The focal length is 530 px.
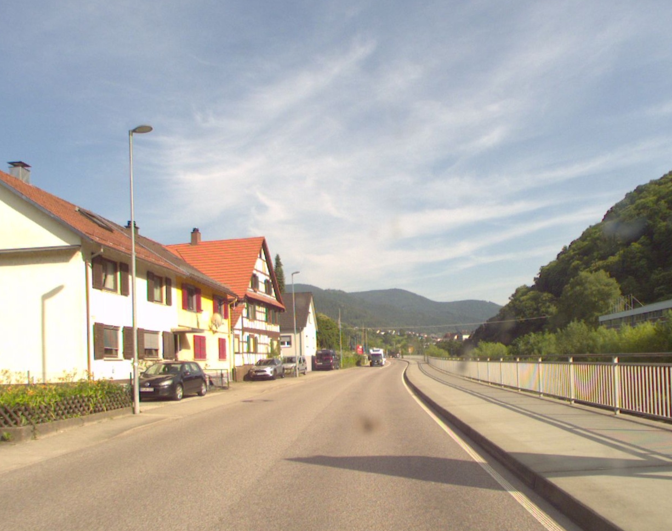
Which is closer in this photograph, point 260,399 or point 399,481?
point 399,481

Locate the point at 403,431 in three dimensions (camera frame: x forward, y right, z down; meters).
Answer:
(10.68, 1.42, 3.43)

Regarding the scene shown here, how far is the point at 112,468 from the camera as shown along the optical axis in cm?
749

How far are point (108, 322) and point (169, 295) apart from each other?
18.2ft

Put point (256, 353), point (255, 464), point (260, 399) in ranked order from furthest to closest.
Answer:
1. point (256, 353)
2. point (260, 399)
3. point (255, 464)

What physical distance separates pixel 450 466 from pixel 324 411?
8664 millimetres

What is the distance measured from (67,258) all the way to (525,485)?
18087 mm

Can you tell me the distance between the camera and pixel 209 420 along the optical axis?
13.7m

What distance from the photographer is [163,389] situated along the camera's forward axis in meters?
18.7

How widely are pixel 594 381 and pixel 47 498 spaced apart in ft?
34.1

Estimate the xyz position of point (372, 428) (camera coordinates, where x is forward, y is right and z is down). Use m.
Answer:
(11.18, 0.82, 3.53)

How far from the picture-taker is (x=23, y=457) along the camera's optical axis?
8.55 meters

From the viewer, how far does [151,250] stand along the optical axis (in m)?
29.7

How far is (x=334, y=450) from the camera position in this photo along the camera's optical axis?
8554 millimetres

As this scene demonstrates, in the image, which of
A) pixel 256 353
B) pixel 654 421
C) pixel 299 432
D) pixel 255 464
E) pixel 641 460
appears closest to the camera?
pixel 641 460

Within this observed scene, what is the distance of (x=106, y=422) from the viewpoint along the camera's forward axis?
12.9 metres

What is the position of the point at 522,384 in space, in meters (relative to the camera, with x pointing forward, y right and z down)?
(16.78, 6.13, 3.86)

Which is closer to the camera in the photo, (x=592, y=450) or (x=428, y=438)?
(x=592, y=450)

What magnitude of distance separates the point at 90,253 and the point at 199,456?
13839 mm

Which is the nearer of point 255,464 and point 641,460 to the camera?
point 641,460

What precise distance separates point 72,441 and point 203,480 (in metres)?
4.90

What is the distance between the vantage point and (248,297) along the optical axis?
3905 centimetres

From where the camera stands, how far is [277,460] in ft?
25.6
